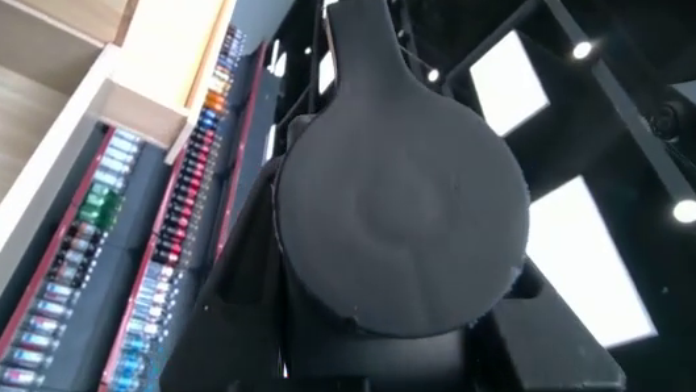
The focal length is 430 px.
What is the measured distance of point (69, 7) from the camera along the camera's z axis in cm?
66.9

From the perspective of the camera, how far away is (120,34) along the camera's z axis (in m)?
0.71

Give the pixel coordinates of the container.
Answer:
[400,221]

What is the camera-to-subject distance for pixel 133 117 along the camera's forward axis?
823mm

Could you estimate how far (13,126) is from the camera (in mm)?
689

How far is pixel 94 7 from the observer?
0.67 metres
